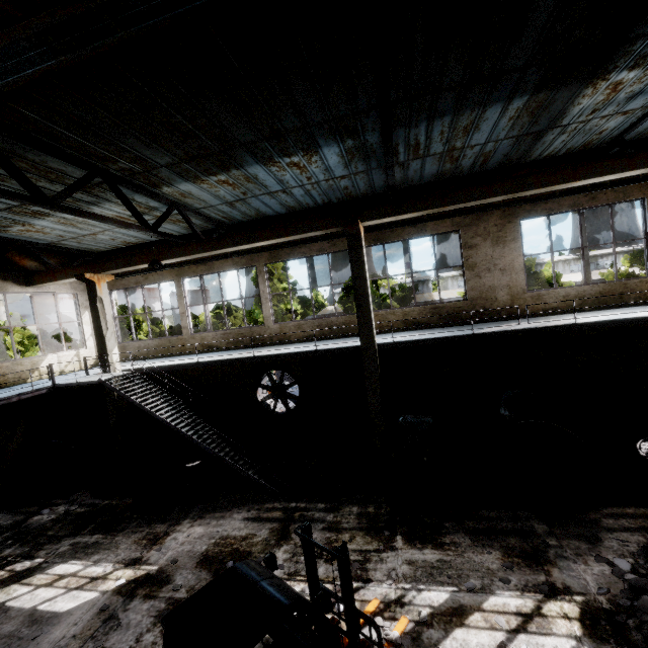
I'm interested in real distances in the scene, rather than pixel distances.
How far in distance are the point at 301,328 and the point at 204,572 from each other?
8.54 metres

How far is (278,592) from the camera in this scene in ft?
12.1

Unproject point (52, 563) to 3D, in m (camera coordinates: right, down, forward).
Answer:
(-6.82, 6.01, 8.13)

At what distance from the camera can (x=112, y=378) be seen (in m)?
11.2

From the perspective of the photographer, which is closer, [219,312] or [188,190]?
[188,190]

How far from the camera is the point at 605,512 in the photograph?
24.1ft

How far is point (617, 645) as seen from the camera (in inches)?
187

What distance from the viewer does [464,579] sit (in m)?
6.14

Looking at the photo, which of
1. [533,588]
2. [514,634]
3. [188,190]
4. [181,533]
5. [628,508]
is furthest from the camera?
[188,190]

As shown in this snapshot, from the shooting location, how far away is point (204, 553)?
7.77m

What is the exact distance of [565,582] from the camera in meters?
5.81

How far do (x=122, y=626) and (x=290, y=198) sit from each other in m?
12.1

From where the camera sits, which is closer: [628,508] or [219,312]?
[628,508]

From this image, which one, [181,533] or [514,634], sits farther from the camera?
[181,533]

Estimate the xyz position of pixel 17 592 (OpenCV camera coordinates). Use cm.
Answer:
(-692, 607, 732)

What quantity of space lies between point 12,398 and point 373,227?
13259mm

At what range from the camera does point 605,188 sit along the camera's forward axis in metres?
10.8

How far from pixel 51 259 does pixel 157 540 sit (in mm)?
12473

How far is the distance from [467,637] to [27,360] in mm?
16129

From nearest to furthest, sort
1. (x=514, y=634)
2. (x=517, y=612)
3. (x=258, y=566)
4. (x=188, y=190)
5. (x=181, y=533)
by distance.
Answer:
(x=258, y=566), (x=514, y=634), (x=517, y=612), (x=181, y=533), (x=188, y=190)

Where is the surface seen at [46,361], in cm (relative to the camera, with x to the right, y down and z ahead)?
(-1139, 156, 1328)

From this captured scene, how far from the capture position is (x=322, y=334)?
13.5 metres

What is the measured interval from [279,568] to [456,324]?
9.52 metres
